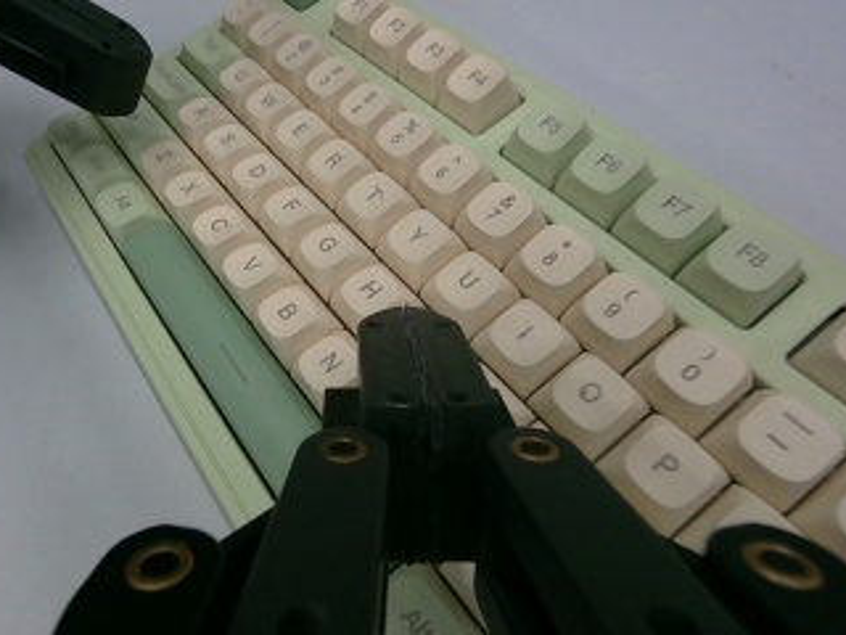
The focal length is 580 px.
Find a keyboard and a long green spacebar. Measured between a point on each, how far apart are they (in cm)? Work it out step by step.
Keyboard: at (345, 173), depth ≈ 16.1 cm
Long green spacebar: at (270, 416), depth ≈ 12.7 cm
Gap across the image ≈ 6.4 cm
Depth gap = 16.1 - 12.7 = 3.4 cm
Straight-line distance = √(gap across the image² + depth gap²) = √(6.4² + 3.4²) = 7.2 cm
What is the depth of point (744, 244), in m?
0.125
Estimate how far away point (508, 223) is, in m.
0.142
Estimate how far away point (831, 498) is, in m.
0.103
